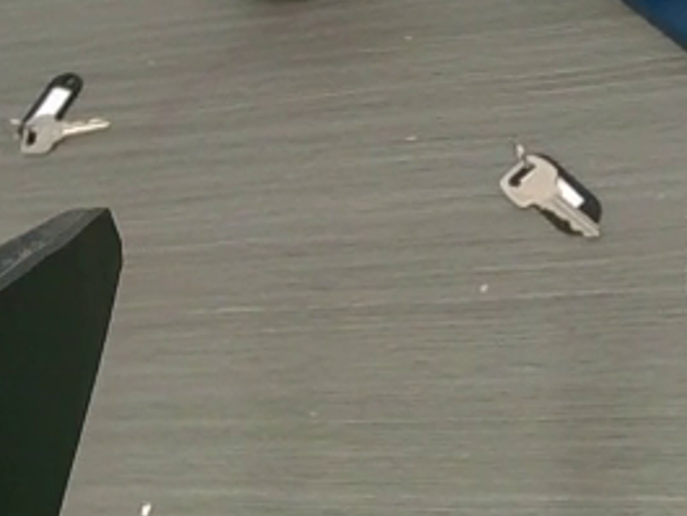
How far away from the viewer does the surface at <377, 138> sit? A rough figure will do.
20 in

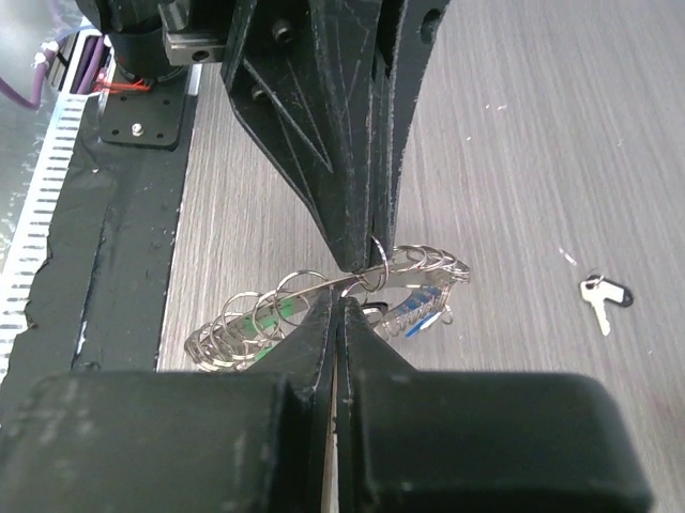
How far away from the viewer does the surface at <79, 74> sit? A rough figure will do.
16 in

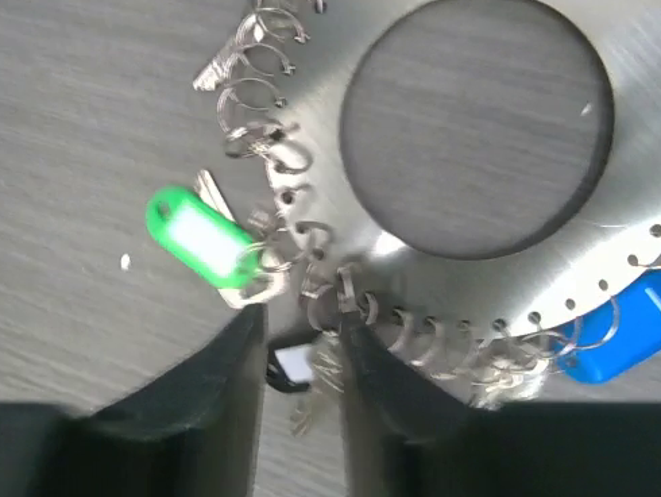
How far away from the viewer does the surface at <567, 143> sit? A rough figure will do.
7 in

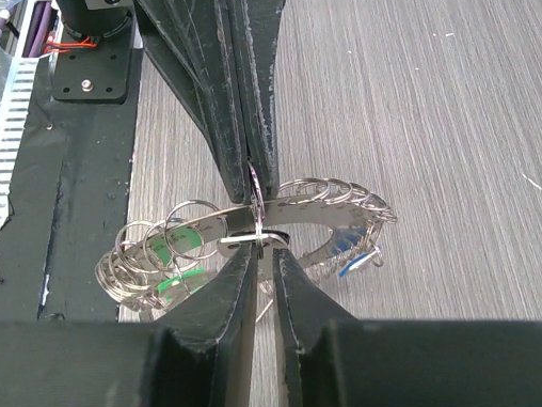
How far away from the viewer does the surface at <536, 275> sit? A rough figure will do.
14 in

